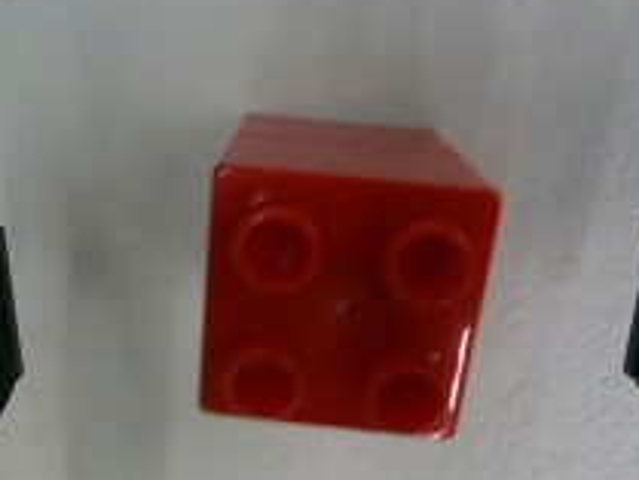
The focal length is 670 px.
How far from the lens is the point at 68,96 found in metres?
0.10

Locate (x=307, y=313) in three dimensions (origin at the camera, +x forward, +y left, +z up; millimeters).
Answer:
(87, 2, -9)

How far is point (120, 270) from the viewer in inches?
4.45

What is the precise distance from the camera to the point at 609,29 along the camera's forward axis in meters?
0.11

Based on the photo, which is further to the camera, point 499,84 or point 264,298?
point 499,84

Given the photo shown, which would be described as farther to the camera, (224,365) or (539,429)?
(539,429)

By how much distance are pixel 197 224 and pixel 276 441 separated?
45 millimetres

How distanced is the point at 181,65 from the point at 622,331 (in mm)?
88

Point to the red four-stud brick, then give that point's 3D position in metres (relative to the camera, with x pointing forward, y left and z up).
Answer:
(343, 276), at (0.086, -0.003, -0.005)

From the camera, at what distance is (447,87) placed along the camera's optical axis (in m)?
0.11

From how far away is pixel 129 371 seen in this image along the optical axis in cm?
11.9

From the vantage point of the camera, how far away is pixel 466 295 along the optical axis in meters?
0.09

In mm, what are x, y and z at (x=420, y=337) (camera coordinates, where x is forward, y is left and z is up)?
(89, -13, -13)

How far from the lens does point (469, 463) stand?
0.13 meters

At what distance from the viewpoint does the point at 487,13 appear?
104 millimetres

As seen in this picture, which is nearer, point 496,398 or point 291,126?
point 291,126

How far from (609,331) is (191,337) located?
73 mm

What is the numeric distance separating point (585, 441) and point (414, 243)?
6.8cm
